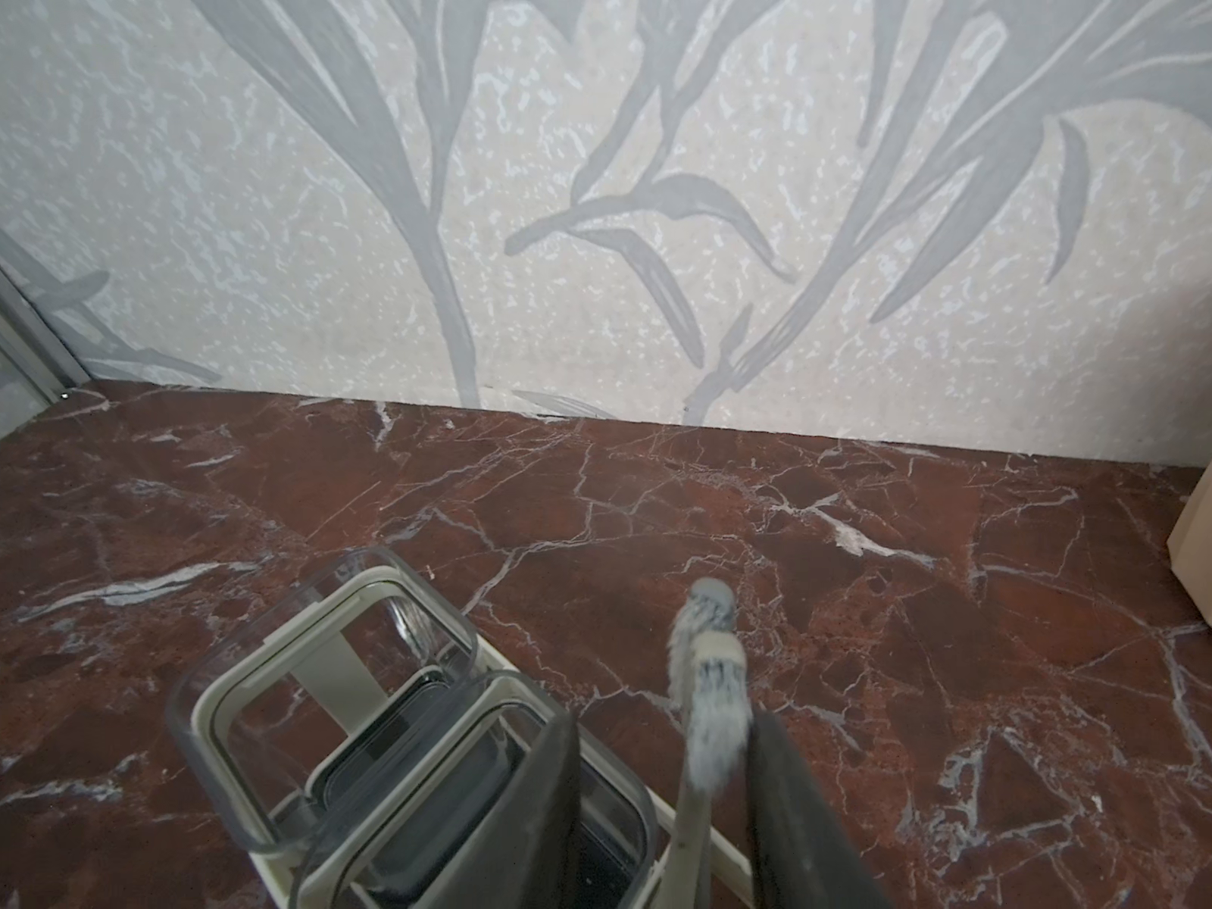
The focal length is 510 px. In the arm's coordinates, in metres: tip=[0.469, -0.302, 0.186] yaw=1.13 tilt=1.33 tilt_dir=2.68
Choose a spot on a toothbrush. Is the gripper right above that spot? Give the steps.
Toothbrush: at (708, 660)
Where the gripper would land: (662, 739)
Offset right in the image ≈ 0.007 m
Offset up in the image ≈ 0.004 m
Image right, in the arm's axes = (cos(yaw), sin(yaw)) = (cos(1.13), sin(1.13)) = (0.427, 0.904)
Image up, in the arm's axes = (-sin(yaw), cos(yaw)) = (-0.904, 0.427)
Move = offset right · image right + offset up · image up = 0.007 · (0.427, 0.904) + 0.004 · (-0.904, 0.427) = (-0.001, 0.008) m
Goal = tip + move = (0.469, -0.302) + (-0.001, 0.008) = (0.468, -0.294) m
Distance to move = √((-0.001)² + 0.008²) = 0.008 m
Lined up (within 0.02 m)? 0.008 < 0.02, so yes
